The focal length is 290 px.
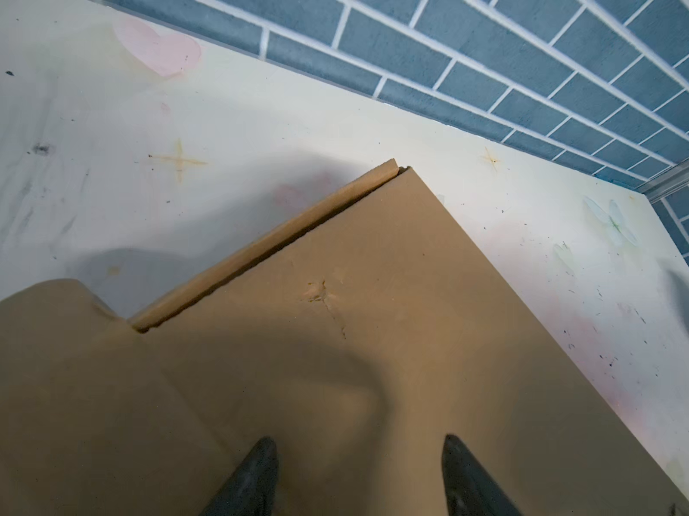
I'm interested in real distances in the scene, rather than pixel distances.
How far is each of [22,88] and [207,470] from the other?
21.7 cm

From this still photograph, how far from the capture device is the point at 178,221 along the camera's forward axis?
0.172 meters

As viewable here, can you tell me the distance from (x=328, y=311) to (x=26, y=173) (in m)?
0.166

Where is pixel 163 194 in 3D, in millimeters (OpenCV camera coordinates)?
(-105, -34, 176)

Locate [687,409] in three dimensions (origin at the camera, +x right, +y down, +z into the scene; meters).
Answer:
(0.387, 0.158, 0.299)

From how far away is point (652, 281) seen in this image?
401 mm

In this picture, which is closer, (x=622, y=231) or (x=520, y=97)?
(x=520, y=97)

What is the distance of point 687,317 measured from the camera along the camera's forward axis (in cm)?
40.0

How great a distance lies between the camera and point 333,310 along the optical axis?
0.125m

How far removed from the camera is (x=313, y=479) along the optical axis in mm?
96

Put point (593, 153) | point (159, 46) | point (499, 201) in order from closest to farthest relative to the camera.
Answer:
point (159, 46) → point (499, 201) → point (593, 153)

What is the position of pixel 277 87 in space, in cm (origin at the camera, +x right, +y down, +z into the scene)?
(-5.6, -13.2, 25.7)

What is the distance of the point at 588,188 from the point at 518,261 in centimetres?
28.1

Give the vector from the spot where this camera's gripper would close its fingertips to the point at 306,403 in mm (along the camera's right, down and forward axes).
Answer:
(-17, -7, 16)

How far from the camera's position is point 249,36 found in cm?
28.6

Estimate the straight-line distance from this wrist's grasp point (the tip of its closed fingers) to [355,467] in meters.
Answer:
0.019

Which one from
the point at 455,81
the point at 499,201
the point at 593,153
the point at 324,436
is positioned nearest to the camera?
the point at 324,436

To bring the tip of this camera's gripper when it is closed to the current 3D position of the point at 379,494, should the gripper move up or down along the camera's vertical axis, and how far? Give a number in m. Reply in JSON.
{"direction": "down", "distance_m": 0.023}

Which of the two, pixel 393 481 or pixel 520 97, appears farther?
pixel 520 97

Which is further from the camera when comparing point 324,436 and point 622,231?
point 622,231

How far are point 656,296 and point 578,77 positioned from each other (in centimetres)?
30.0

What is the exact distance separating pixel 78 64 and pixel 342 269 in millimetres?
208

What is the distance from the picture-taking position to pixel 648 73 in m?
0.369

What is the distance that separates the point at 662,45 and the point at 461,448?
505mm

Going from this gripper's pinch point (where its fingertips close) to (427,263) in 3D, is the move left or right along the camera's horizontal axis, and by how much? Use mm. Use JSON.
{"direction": "right", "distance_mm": 41}

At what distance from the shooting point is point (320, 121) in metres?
0.260

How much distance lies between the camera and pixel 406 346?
12.9cm
